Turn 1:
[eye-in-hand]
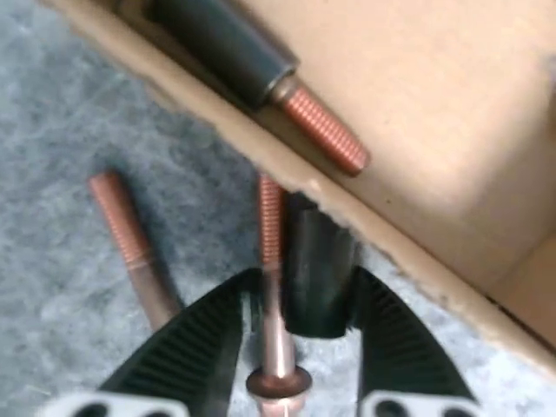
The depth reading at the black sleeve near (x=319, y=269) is twelve centimetres.
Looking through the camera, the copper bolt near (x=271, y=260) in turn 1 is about thirteen centimetres away.
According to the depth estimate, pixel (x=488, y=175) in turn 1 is twelve centimetres from the camera.
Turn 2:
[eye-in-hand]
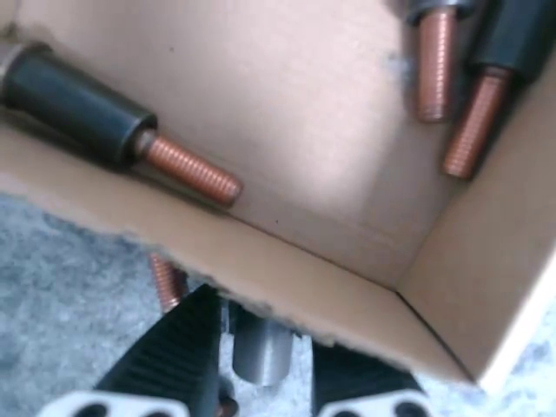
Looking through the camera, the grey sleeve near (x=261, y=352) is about thirteen centimetres away.
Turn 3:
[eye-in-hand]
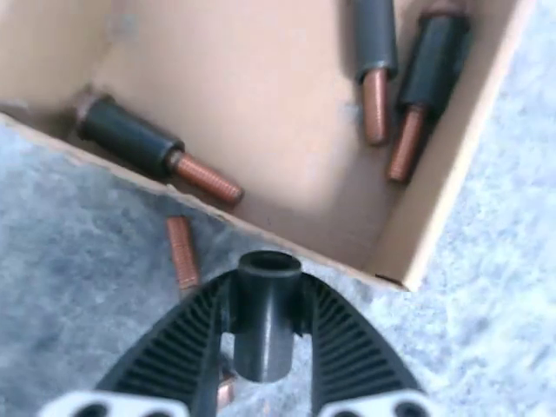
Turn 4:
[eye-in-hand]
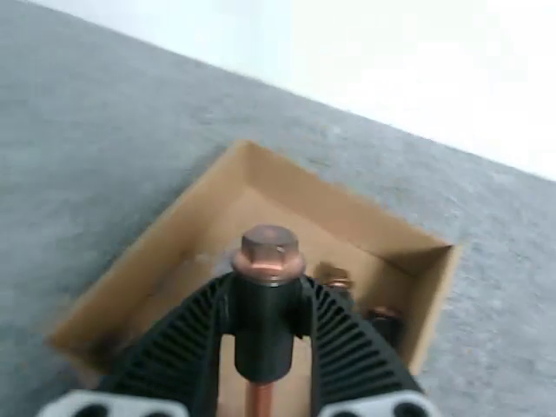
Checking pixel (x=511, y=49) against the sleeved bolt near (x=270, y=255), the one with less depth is the sleeved bolt near (x=270, y=255).
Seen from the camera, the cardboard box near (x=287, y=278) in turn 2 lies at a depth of ten centimetres.
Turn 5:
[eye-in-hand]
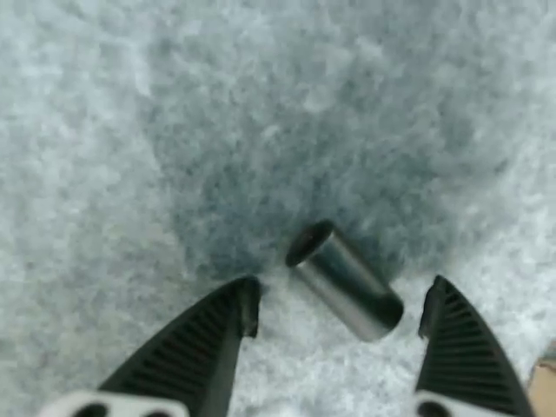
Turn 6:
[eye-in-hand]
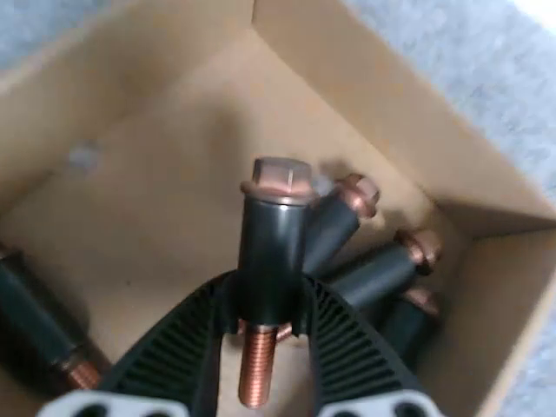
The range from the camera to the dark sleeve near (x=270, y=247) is eleven centimetres.
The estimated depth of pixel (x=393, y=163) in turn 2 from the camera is thirteen centimetres.
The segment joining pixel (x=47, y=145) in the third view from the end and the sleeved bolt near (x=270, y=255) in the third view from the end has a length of twenty-eight centimetres.
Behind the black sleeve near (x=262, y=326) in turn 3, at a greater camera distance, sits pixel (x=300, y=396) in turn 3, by five centimetres.
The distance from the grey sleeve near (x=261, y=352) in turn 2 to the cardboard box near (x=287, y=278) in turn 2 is four centimetres.
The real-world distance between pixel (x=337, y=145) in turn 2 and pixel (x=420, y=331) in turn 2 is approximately six centimetres.
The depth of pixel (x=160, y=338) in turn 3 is nine centimetres.
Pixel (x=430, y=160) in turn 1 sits twelve centimetres from the camera.
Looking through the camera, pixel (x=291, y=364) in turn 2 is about fourteen centimetres away.
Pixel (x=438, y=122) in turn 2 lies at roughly twelve centimetres from the camera.
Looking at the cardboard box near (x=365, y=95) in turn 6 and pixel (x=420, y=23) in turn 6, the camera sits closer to the cardboard box near (x=365, y=95) in turn 6.
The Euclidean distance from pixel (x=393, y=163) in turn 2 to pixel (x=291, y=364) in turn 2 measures eight centimetres.
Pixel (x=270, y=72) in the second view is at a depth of thirteen centimetres.
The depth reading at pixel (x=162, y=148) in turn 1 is twelve centimetres.
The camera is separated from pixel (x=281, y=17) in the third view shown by nineteen centimetres.
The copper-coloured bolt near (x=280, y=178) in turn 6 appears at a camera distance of eleven centimetres.
